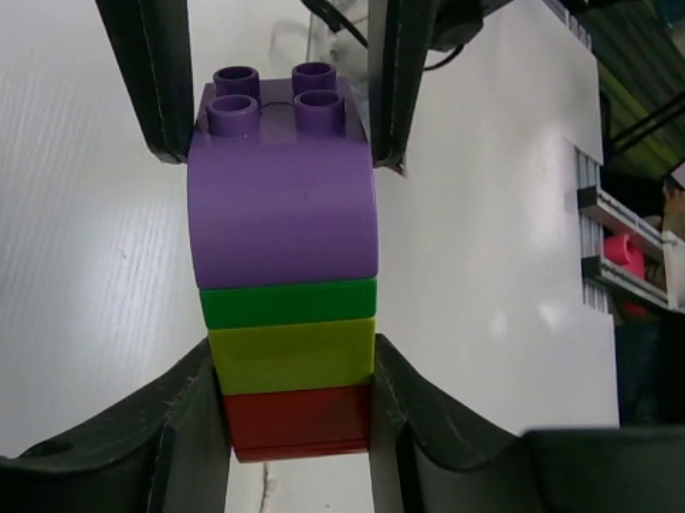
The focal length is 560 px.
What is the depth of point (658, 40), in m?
4.168
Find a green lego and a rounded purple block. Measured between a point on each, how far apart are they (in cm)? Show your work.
Green lego: at (335, 301), depth ≈ 10.2 cm
Rounded purple block: at (281, 199), depth ≈ 9.3 cm
Gap in the image plane ≈ 2.0 cm
Depth gap = 10.2 − 9.3 = 0.9 cm
Straight-line distance = √(gap in the image plane² + depth gap²) = √(2.0² + 0.9²) = 2.2 cm
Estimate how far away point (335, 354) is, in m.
0.111
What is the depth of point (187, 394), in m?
0.099
